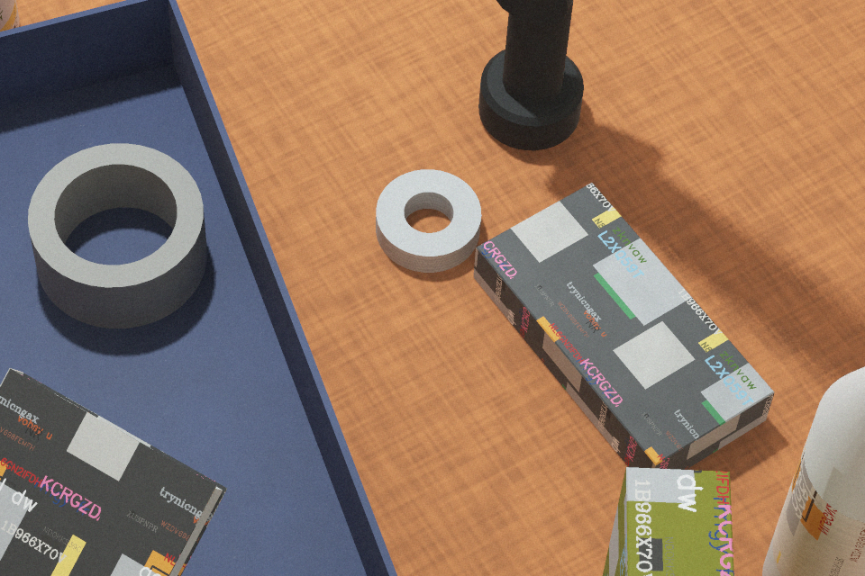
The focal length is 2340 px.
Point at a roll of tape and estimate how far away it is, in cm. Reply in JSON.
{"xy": [423, 245], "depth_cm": 148.4}
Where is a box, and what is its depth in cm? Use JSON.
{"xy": [622, 334], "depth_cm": 143.3}
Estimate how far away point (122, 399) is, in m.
1.435
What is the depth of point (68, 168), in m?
1.468
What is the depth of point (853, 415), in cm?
120.1
